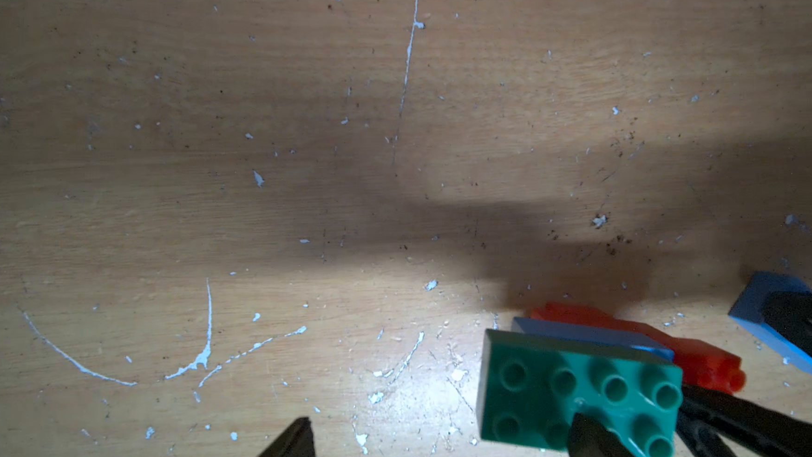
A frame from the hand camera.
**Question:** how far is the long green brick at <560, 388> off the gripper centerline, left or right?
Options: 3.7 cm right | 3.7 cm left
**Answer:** 3.7 cm right

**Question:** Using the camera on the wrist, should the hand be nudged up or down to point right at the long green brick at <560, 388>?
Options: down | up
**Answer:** up

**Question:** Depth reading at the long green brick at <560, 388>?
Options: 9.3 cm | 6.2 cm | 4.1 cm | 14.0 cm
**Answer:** 9.3 cm

